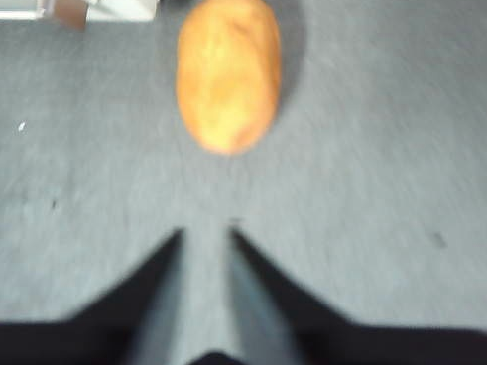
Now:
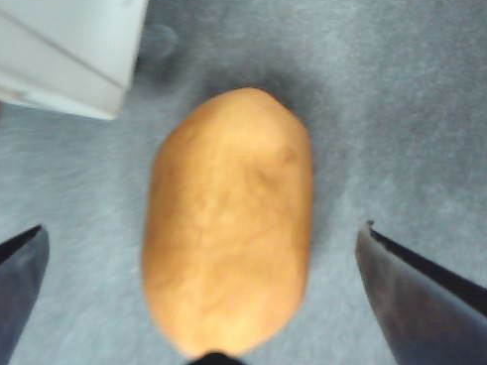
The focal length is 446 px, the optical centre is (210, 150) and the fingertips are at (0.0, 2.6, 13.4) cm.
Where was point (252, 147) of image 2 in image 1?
[231, 11]
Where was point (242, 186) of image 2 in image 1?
[227, 33]
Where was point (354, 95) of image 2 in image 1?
out of view
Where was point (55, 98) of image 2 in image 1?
out of view
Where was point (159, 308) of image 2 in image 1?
[189, 113]
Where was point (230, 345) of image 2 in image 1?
[228, 122]
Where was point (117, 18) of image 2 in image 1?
out of view
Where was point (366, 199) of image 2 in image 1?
[319, 57]
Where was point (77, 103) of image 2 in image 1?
out of view
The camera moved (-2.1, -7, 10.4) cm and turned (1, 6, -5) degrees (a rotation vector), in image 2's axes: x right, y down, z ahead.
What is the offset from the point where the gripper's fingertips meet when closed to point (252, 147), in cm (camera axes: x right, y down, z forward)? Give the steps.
In image 1: (231, 11)
Lens distortion: small
Without the rotation = (231, 11) rotated by (-1, -6, 5) degrees = (196, 20)
Shift in y = 20 - 147 = -127 px
Pixels from centre = 20 - 150 = -130 px
Depth = (focal length * move down - pixels from centre * move ahead) / shift = (446 * (-7) - (-130) * 10.4) / (-127) = (-3122 - (-1352)) / (-127) = -1770 / (-127) = 13.9 cm
Right of the camera = (x - centre x) * depth / focal length = (252 - 210) * 13.9 / 446 = 1.3 cm
Down from the camera = (y - centre y) * depth / focal length = (147 - 150) * 13.9 / 446 = -0.1 cm
Offset = (right, down, depth) - fingertips = (1.3, -0.1, 13.9) - (0.0, 2.6, 13.4) = (1.3, -2.7, 0.5) cm
Between the fingers? no
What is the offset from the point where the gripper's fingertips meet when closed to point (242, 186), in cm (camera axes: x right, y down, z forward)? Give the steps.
In image 1: (227, 33)
Lens distortion: small
Without the rotation = (227, 33) rotated by (-1, -6, 5) degrees = (190, 41)
Shift in y = 41 - 186 = -145 px
Pixels from centre = 41 - 150 = -109 px
Depth = (focal length * move down - pixels from centre * move ahead) / shift = (446 * (-7) - (-109) * 10.4) / (-145) = (-3122 - (-1133.6)) / (-145) = -1988.4 / (-145) = 13.7 cm
Right of the camera = (x - centre x) * depth / focal length = (242 - 210) * 13.7 / 446 = 1.0 cm
Down from the camera = (y - centre y) * depth / focal length = (186 - 150) * 13.7 / 446 = 1.1 cm
Offset = (right, down, depth) - fingertips = (1.0, 1.1, 13.7) - (0.0, 2.6, 13.4) = (1.0, -1.5, 0.3) cm
Between the fingers? maybe
